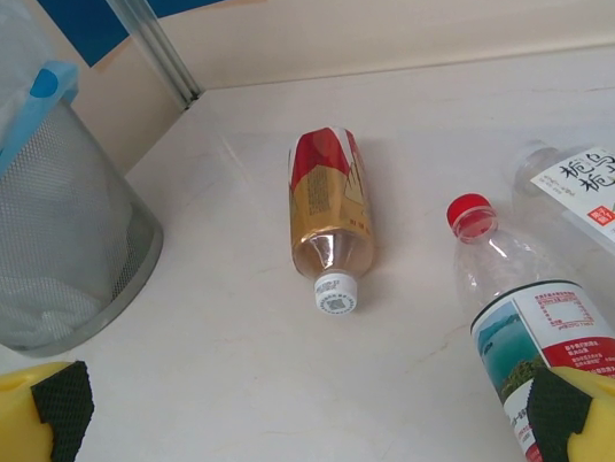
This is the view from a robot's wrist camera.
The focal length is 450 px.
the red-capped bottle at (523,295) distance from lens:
24 centimetres.
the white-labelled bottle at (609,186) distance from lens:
28 centimetres.
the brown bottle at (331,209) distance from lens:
35 centimetres.
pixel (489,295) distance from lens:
30 centimetres.
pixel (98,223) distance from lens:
45 centimetres.
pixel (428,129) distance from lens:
47 centimetres.
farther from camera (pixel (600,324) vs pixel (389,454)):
Pixel (389,454).
